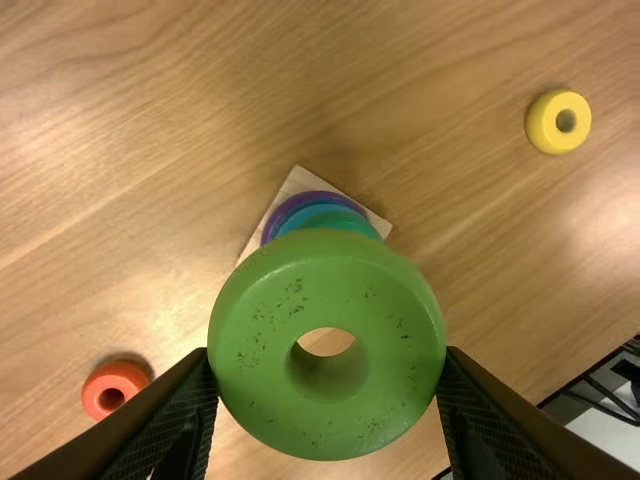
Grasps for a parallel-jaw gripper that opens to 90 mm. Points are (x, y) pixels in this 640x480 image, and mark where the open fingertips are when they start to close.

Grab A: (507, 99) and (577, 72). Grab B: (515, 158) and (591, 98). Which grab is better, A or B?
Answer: B

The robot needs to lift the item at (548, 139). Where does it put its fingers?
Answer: [[546, 78], [554, 168]]

